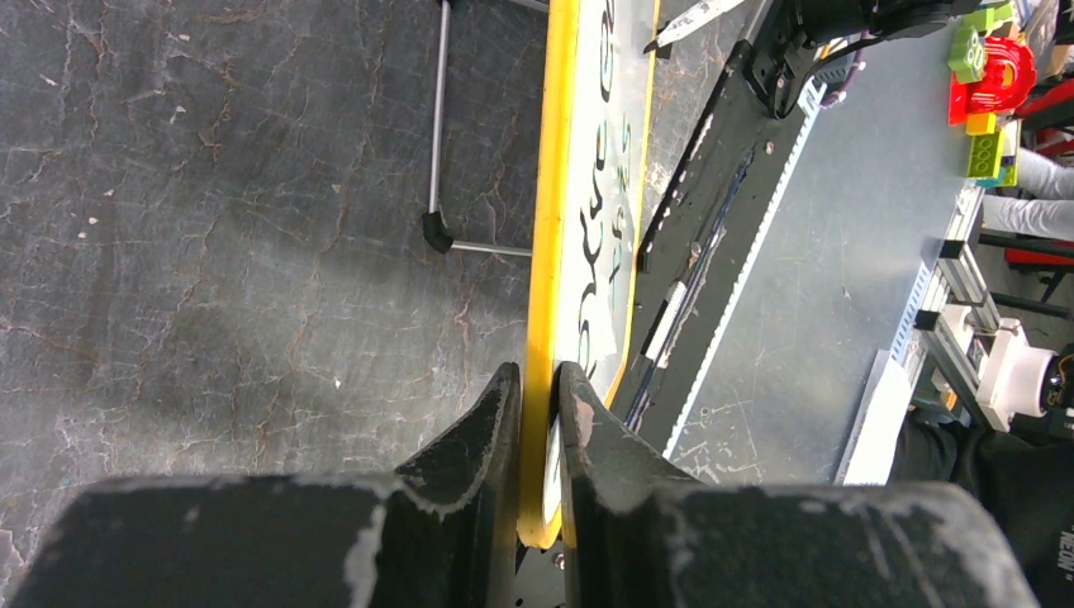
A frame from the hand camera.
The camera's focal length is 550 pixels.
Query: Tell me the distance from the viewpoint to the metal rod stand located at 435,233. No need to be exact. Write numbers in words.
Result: thirteen inches
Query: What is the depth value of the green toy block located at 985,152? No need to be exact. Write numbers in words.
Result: thirty inches
